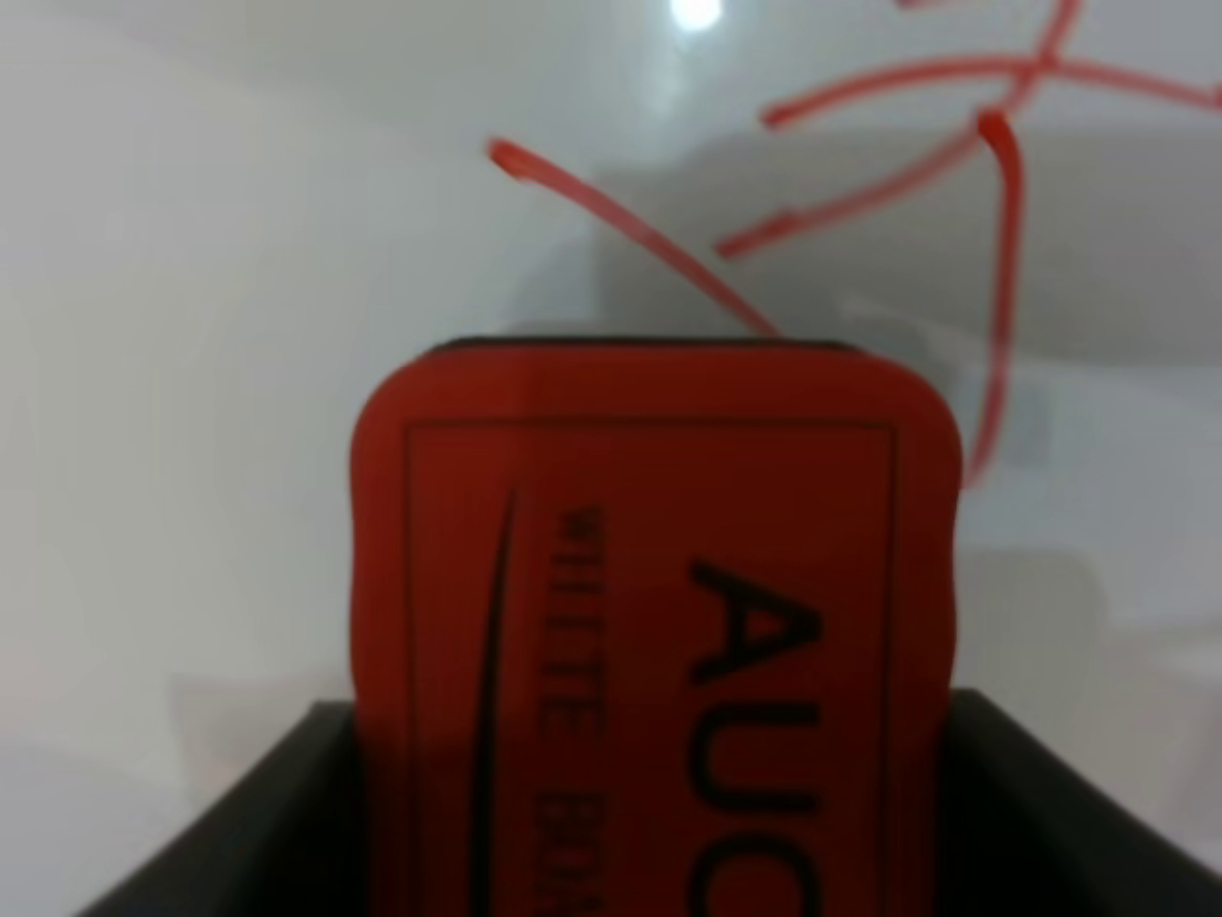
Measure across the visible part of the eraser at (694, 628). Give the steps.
Physical size ≈ 6.1 cm
Endpoints: (352, 628), (953, 628)
Size in pixels = 953 − 352 = 601 px
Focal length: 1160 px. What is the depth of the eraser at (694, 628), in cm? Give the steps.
Distance = focal length × physical size ÷ size in pixels = 1160 × 6.1 ÷ 601 = 11.8 cm
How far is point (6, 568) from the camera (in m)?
0.191
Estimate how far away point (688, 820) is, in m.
0.120
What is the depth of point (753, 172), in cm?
16.5
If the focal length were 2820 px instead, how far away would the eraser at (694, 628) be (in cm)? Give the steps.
Distance = focal length × physical size ÷ size in pixels = 2820 × 6.1 ÷ 601 = 28.6 cm
